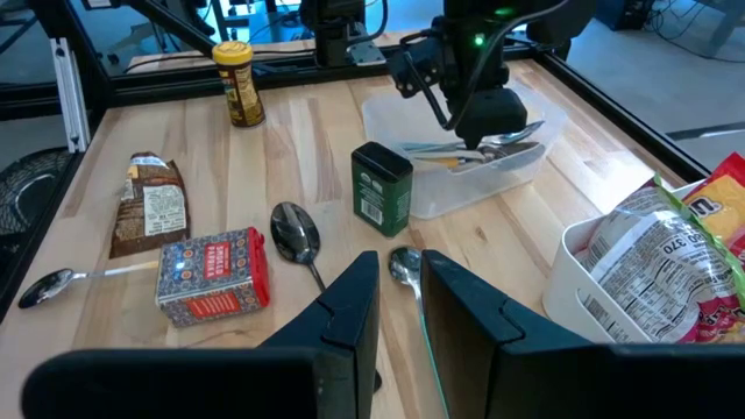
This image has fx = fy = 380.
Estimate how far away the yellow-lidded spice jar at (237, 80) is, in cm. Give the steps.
True span ≈ 11.1 cm
Edges: (230, 41), (247, 126)
Span in pixels = √((247 - 230)² + (126 - 41)²) = 87 px
Distance from the camera = focal length · true span / span in pixels = 380 · 11.1 / 87 = 48.5 cm
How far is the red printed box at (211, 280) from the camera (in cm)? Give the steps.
True span ≈ 6.9 cm
Edges: (203, 238), (218, 316)
Span in pixels = √((218 - 203)² + (316 - 238)²) = 79 px
Distance from the camera = focal length · true span / span in pixels = 380 · 6.9 / 79 = 33.2 cm
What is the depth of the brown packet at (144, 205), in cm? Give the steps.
True span ≈ 6.8 cm
Edges: (119, 205), (186, 205)
Span in pixels = 186 - 119 = 67 px
Distance from the camera = focal length · true span / span in pixels = 380 · 6.8 / 67 = 38.6 cm
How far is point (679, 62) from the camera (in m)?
2.58
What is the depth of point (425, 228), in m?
0.40
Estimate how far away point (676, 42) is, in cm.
281.5
